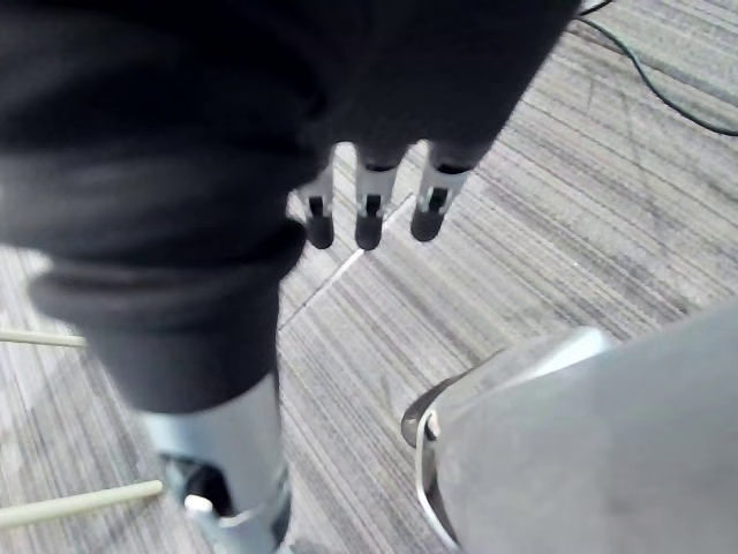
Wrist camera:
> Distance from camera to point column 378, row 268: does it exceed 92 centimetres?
nope
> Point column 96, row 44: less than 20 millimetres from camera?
nope
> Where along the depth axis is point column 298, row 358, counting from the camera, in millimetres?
Estimated at 574 millimetres.
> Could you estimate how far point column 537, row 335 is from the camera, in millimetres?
It's about 449 millimetres away.
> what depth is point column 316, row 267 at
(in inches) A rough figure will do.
It's 23 inches away.
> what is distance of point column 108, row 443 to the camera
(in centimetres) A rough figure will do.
71 centimetres.
